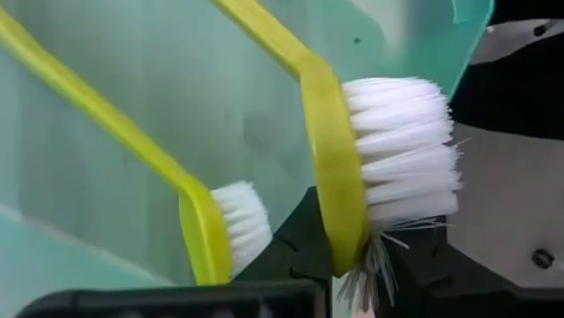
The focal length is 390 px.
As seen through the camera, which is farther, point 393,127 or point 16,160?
point 16,160

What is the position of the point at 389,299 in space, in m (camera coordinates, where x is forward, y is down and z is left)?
(0.075, 0.027, -0.021)

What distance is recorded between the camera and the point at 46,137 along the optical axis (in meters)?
0.164

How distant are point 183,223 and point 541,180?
4.430 feet

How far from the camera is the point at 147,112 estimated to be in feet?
0.573

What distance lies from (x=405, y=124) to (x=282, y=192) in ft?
0.381

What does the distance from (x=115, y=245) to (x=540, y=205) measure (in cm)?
137.1

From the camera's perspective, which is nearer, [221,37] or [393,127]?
[393,127]

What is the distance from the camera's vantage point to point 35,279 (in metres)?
0.164

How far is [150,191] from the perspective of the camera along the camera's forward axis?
0.576 feet

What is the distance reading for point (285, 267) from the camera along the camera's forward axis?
2.58 inches

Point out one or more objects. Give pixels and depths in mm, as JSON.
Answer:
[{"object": "thin lime long-handled brush", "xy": [331, 166], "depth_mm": 79}]

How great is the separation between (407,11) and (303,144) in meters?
0.092

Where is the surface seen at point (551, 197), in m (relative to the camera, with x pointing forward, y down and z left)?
(1.204, 0.128, -0.887)

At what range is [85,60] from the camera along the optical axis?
16.7 cm

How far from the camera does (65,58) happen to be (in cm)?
16.5

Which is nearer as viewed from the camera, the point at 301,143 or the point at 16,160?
the point at 16,160

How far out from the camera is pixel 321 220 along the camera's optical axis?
84mm
